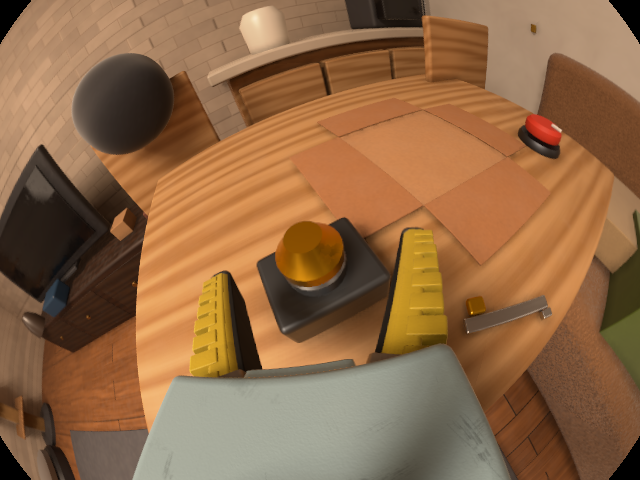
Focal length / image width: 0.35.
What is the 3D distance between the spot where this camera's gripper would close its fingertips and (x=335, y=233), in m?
0.038

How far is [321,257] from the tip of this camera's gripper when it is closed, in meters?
0.013

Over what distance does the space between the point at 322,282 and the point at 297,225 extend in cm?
4.4

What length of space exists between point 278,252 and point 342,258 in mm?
47

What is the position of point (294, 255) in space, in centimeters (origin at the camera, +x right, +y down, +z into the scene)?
(-1.7, 1.0, 14.7)

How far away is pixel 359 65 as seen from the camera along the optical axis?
770 mm

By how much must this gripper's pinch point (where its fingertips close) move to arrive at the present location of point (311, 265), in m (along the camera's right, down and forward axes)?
(-0.003, -0.002, 0.010)

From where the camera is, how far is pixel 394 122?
391mm

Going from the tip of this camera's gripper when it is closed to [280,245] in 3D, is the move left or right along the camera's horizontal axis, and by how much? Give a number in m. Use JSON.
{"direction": "left", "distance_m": 0.027}

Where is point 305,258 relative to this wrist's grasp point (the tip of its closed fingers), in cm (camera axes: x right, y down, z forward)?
(-0.7, -0.7, 0.8)

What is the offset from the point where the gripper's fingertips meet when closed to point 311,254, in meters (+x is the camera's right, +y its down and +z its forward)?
(-0.003, -0.009, 0.007)

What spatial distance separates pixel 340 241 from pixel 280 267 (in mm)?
47

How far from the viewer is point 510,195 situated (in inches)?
9.09

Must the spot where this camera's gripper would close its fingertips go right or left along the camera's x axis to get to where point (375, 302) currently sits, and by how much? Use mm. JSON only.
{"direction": "right", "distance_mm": 53}

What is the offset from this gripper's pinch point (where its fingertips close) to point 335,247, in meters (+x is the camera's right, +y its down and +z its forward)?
(0.013, -0.014, 0.018)

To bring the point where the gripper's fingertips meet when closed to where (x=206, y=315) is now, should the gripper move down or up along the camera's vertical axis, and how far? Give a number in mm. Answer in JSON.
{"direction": "down", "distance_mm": 18}

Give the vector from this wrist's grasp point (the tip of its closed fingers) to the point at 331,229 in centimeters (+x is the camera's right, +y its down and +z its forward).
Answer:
(1.1, -2.7, 2.9)

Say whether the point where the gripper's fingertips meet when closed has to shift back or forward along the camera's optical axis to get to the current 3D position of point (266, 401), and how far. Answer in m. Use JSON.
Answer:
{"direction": "back", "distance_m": 0.099}

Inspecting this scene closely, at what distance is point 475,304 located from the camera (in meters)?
0.169

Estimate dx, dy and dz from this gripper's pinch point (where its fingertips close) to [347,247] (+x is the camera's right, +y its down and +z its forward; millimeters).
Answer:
(26, -12, 54)
